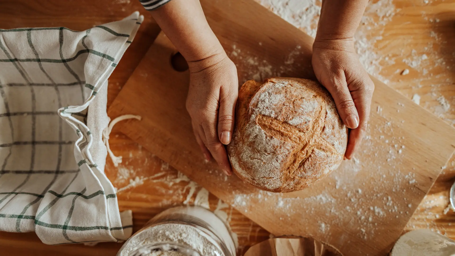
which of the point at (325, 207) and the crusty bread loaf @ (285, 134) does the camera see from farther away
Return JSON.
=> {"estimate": "point at (325, 207)"}
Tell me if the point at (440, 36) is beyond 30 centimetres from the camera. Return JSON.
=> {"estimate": true}
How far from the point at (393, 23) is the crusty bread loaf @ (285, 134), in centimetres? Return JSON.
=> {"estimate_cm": 30}
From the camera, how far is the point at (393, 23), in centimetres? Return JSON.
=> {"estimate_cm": 58}
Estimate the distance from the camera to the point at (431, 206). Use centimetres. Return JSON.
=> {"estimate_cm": 57}
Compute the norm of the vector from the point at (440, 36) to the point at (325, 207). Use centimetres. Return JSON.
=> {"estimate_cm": 36}
